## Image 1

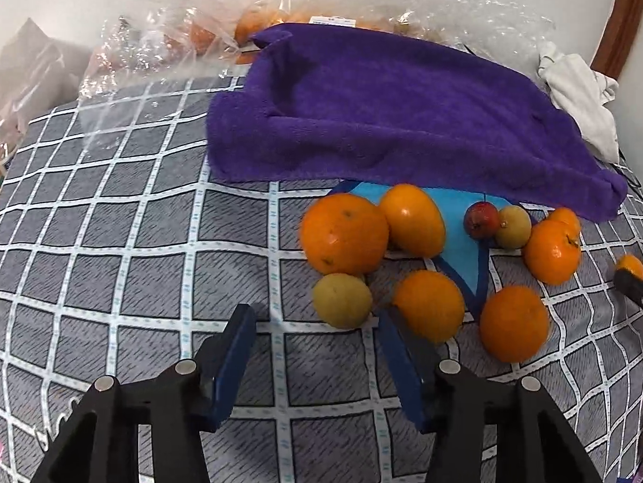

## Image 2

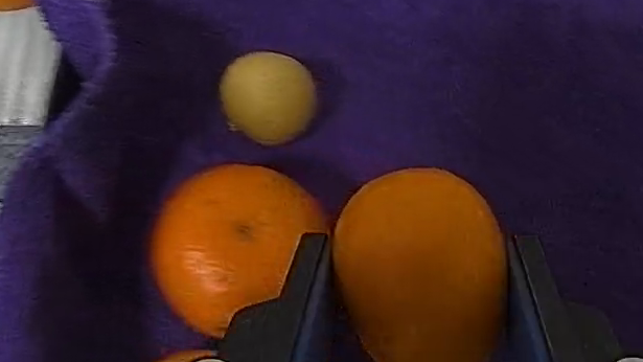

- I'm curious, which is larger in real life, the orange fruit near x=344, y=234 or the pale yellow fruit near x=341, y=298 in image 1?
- the orange fruit
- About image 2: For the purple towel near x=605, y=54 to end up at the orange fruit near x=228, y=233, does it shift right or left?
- left
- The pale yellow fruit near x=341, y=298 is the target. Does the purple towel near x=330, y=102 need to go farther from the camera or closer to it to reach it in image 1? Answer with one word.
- closer
